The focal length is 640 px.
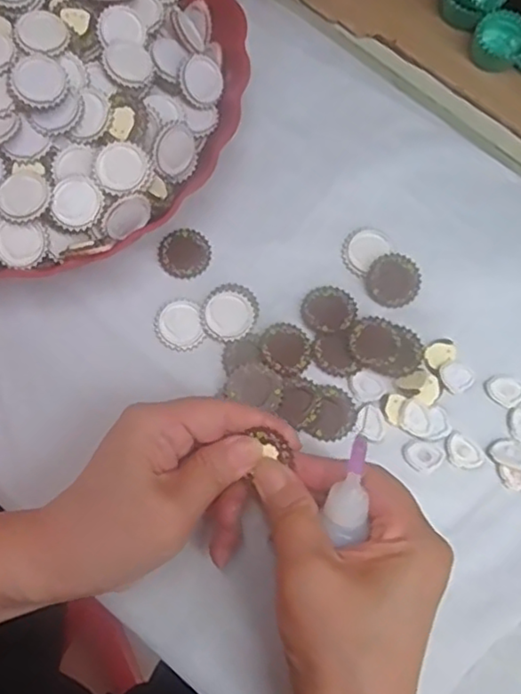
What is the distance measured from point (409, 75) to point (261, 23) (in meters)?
0.094

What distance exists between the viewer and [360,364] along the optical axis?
35.0cm

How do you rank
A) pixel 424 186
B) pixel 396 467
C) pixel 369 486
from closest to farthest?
pixel 369 486, pixel 396 467, pixel 424 186

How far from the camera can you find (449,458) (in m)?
0.346

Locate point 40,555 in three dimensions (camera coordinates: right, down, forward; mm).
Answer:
(-96, 91, 265)

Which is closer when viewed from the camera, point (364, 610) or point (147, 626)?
point (364, 610)

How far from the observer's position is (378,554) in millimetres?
259

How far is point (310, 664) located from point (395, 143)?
0.931ft

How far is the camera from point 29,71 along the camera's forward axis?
0.984 ft

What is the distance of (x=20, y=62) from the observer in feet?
0.986

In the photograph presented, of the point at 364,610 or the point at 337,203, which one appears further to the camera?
the point at 337,203

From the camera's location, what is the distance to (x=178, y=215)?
36.1 centimetres

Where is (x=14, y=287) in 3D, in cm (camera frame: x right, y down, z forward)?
(-13.6, -3.3, 33.6)

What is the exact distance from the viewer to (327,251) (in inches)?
14.46

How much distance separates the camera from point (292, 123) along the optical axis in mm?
386

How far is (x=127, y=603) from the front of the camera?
308 mm

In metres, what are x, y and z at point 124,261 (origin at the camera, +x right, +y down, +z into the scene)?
(-0.078, -0.048, 0.351)

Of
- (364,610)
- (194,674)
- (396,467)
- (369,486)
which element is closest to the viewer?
(364,610)

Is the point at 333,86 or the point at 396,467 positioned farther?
the point at 333,86

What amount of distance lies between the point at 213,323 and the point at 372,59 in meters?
0.193

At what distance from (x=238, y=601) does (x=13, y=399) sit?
0.516 feet

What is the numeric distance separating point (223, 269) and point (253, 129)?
0.294 feet

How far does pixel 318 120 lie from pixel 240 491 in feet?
0.734
